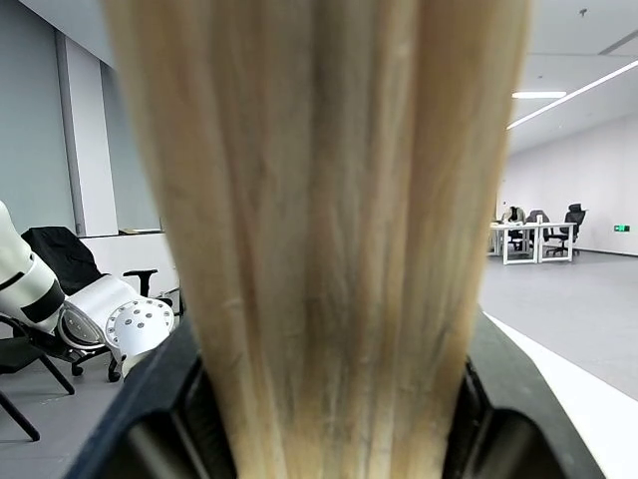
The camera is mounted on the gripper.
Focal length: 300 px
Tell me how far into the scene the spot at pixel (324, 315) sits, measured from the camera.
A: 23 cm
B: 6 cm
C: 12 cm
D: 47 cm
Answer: B
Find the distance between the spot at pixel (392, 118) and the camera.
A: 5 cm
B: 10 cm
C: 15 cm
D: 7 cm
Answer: A
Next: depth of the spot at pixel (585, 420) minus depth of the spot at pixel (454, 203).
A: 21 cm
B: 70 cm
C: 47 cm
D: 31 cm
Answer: D
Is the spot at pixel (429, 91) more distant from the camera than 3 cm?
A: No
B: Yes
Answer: B
